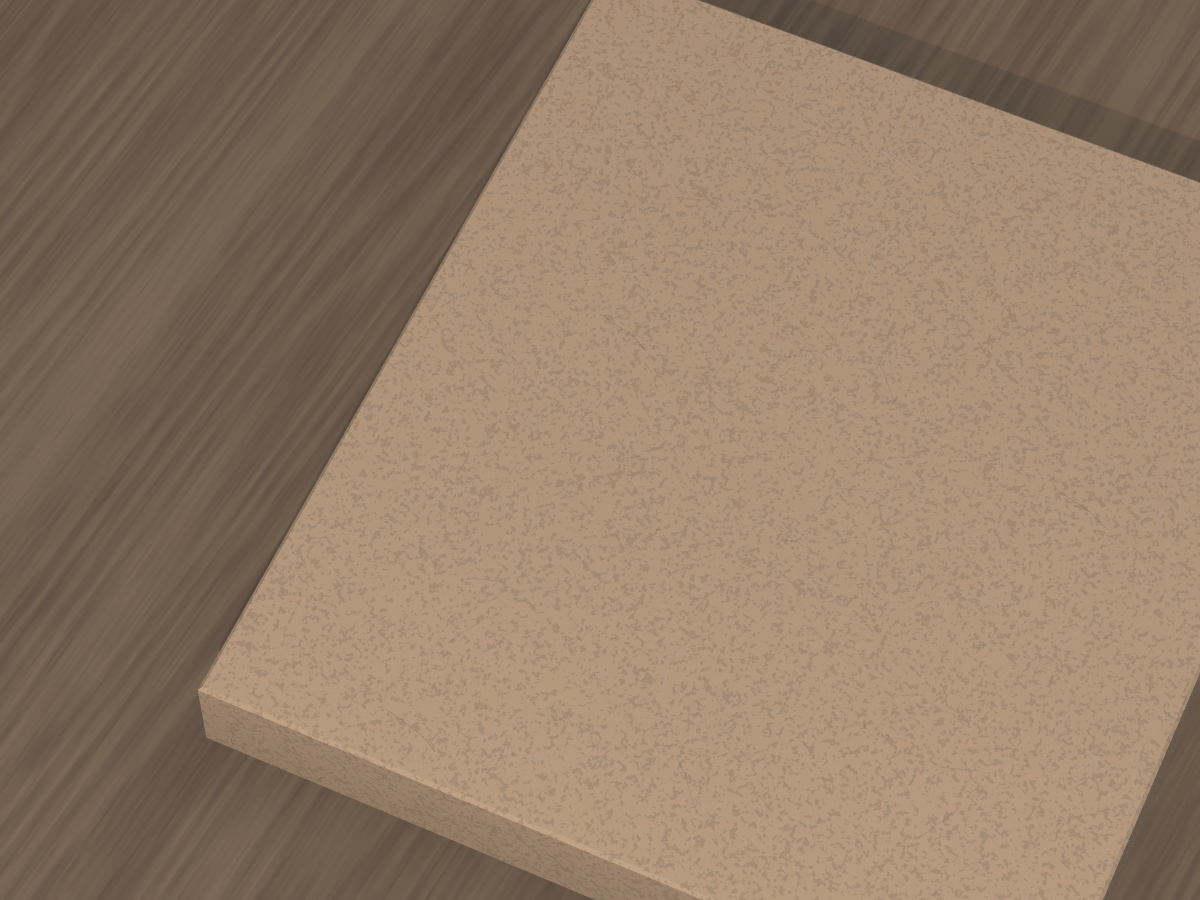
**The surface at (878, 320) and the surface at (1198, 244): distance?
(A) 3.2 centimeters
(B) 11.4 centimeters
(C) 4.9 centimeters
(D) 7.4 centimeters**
D

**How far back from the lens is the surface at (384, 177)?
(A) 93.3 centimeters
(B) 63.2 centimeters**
A

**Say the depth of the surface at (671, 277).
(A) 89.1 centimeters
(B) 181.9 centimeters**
A

